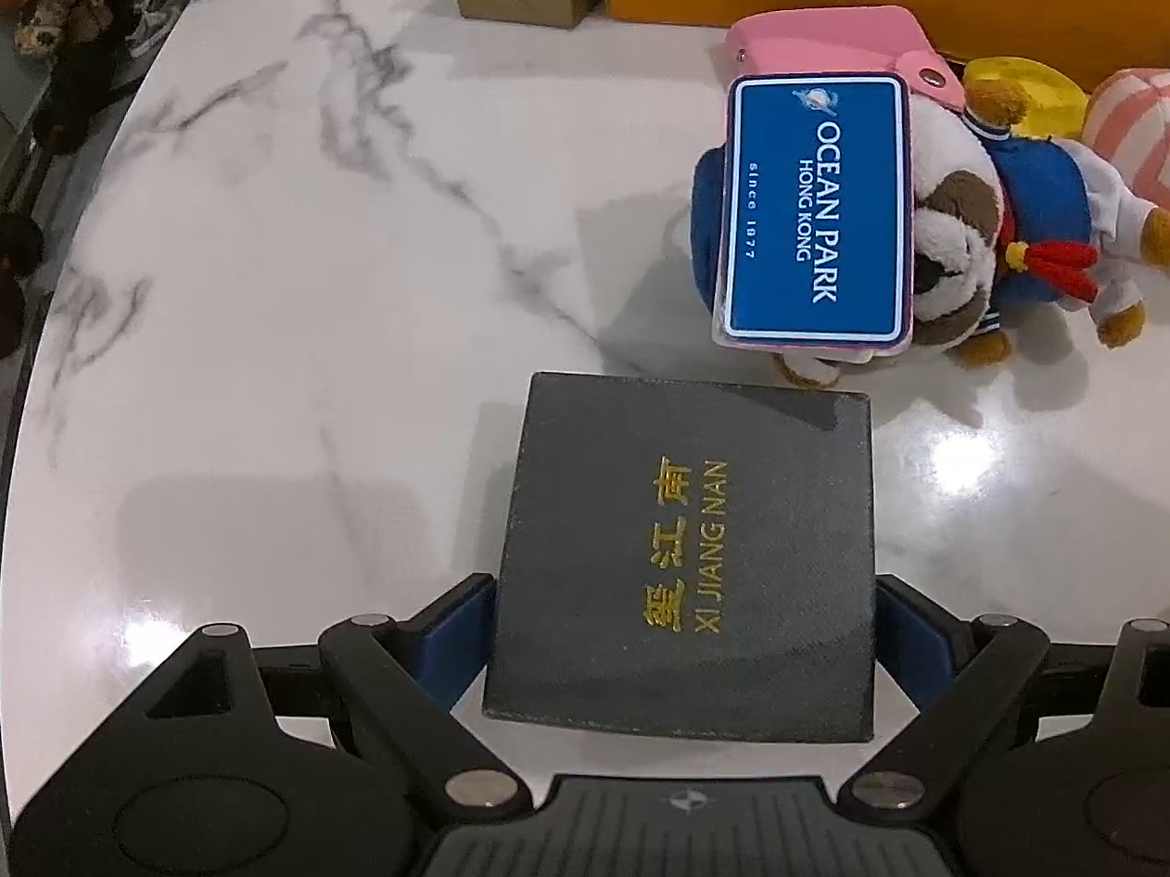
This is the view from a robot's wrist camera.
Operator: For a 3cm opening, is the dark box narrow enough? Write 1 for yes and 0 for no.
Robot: 0
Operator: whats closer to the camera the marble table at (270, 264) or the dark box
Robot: The dark box
